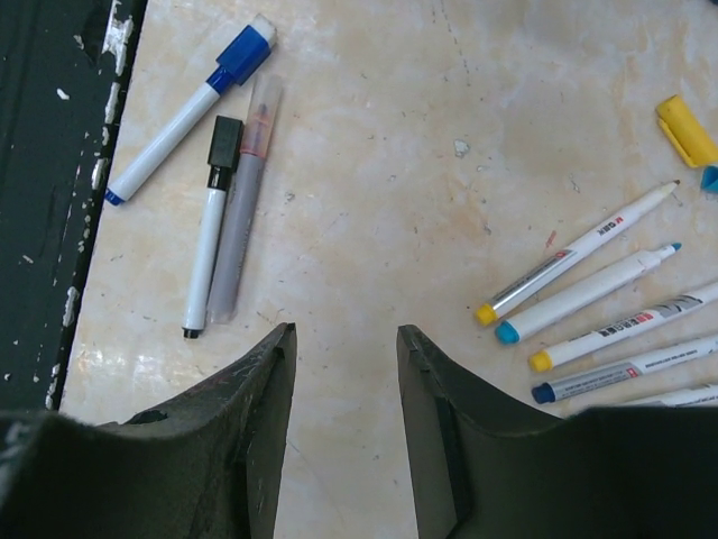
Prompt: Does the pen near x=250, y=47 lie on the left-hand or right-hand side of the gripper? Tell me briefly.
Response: To grasp the pen near x=250, y=47, the jaws have to slide left.

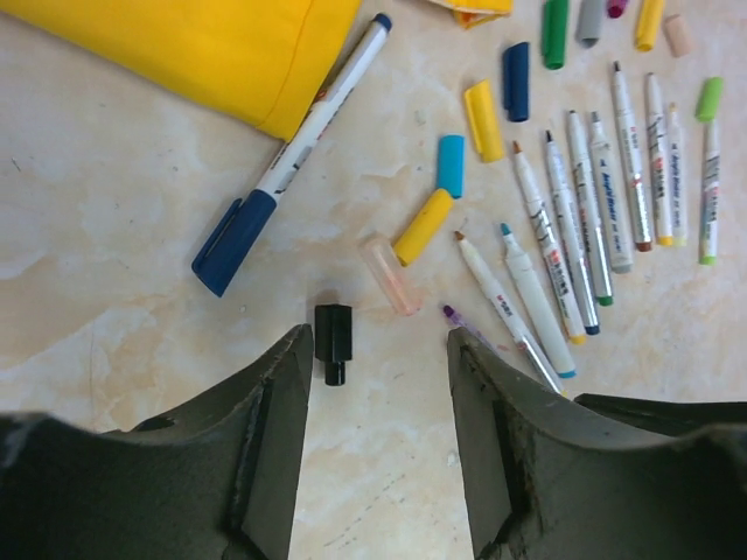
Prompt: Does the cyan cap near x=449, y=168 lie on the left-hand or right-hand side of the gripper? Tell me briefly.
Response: To grasp the cyan cap near x=449, y=168, the jaws have to slide right.

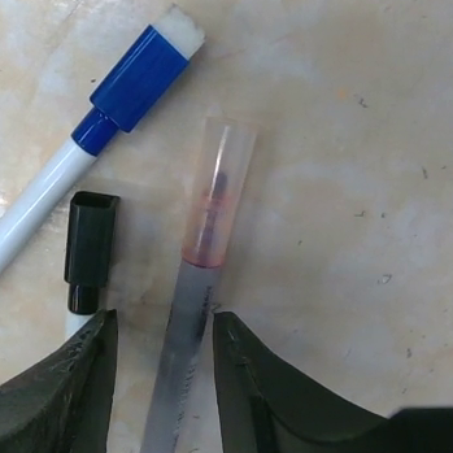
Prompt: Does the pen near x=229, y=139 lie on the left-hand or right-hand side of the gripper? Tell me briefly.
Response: To grasp the pen near x=229, y=139, the jaws have to slide right.

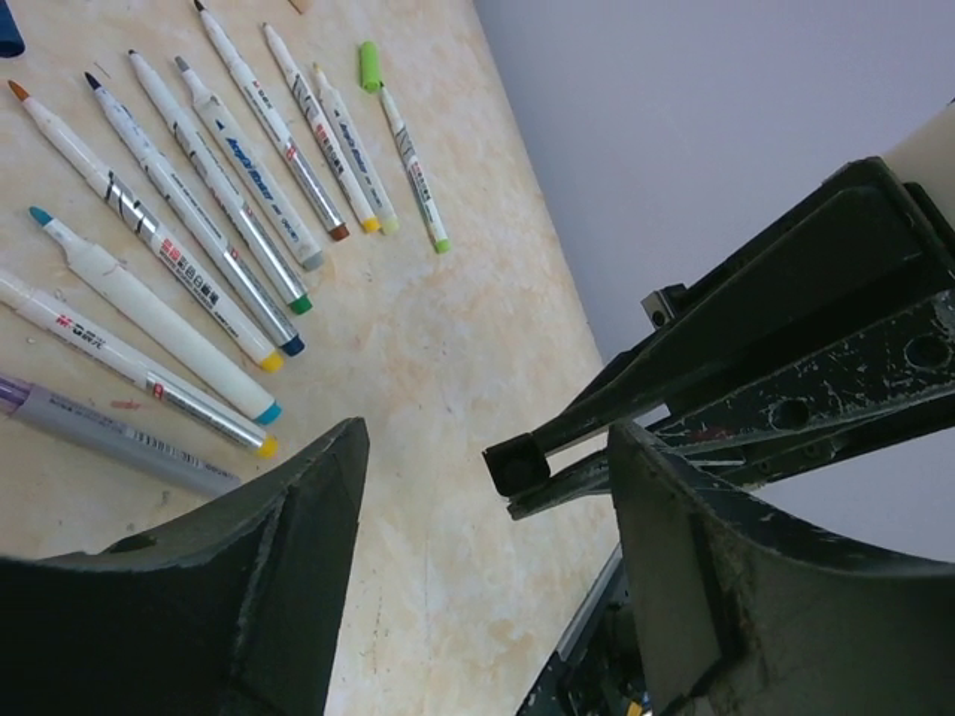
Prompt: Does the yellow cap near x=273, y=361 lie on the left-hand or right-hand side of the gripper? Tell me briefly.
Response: To grasp the yellow cap near x=273, y=361, the jaws have to slide left.

